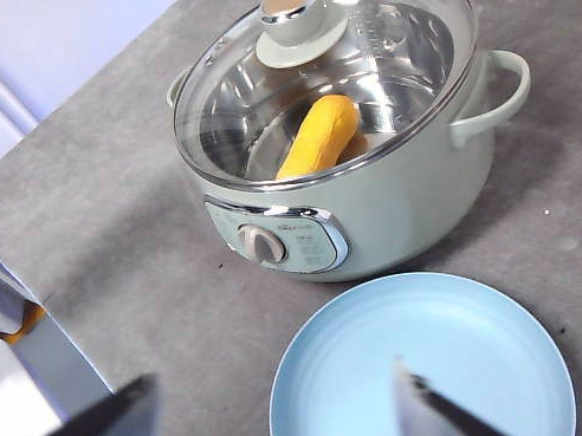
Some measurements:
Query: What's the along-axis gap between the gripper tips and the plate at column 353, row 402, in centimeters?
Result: Approximately 21.8 cm
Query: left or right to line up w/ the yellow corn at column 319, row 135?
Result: Right
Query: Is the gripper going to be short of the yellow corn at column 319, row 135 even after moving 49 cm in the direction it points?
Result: No
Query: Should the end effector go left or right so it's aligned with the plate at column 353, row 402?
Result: Right
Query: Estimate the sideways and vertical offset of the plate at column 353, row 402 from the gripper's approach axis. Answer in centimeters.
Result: Right 5.5 cm; down 15.2 cm
